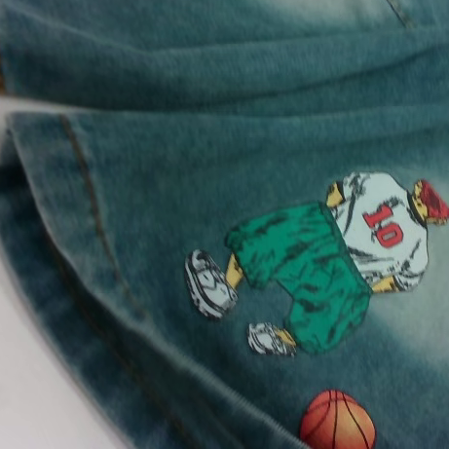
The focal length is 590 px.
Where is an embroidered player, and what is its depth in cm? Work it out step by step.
Location: (348, 248)
Endpoints: (299, 206), (354, 328)
Apparent size = sqrt((354 - 299)^2 + (328 - 206)^2) = 134 px
Real size ≈ 5.5 cm
Depth = focal length * real size / apparent size = 590 * 5.5 / 134 = 24.2 cm
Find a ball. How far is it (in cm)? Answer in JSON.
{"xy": [334, 422], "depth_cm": 21.2}
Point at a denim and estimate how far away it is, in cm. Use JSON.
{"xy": [242, 95], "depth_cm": 23.9}
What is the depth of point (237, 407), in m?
0.187
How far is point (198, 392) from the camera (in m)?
0.183
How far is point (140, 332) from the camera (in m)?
0.181
